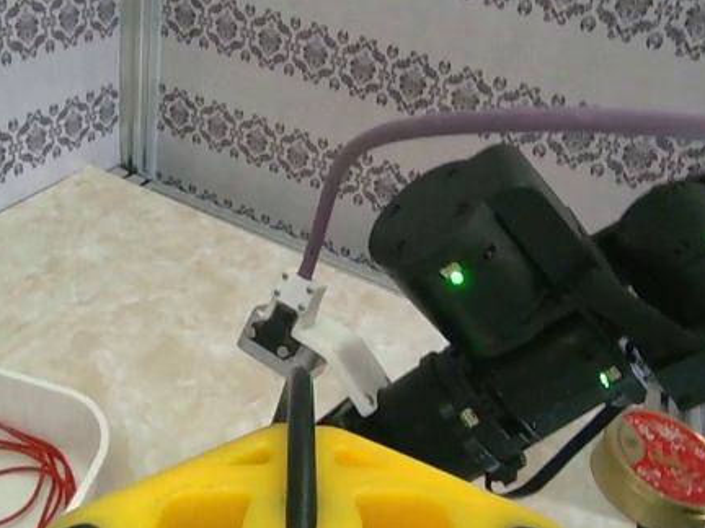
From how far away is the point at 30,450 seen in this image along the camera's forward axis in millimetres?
460

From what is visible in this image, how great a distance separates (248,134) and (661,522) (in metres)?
0.593

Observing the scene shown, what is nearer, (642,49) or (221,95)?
(642,49)

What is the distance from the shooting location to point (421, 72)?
685 mm

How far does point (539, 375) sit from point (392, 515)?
8.01 inches

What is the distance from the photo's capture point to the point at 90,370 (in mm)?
549

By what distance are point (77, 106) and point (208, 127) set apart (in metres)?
0.166

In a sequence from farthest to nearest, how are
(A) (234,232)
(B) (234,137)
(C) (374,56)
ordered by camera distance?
1. (B) (234,137)
2. (A) (234,232)
3. (C) (374,56)

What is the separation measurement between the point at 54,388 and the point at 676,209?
0.401 meters

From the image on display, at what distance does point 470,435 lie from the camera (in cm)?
28.3

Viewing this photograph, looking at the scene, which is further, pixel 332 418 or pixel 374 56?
pixel 374 56

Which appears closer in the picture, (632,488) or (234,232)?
(632,488)

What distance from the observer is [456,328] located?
0.844 feet

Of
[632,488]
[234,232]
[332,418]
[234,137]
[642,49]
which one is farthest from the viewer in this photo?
[234,137]

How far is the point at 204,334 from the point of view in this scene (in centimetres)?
61.5

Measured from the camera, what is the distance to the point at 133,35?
2.534ft

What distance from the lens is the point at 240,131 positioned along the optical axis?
81.2 centimetres

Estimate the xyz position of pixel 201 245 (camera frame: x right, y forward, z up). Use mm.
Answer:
(-174, 728, 22)

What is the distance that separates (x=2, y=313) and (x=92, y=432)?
211 mm

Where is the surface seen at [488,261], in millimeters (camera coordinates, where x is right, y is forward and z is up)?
(49, 239, 1)

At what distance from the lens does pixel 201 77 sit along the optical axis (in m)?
0.793

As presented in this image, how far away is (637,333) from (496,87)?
467 mm

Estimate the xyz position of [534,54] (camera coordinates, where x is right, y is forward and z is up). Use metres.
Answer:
(0.178, 0.633, 0.206)
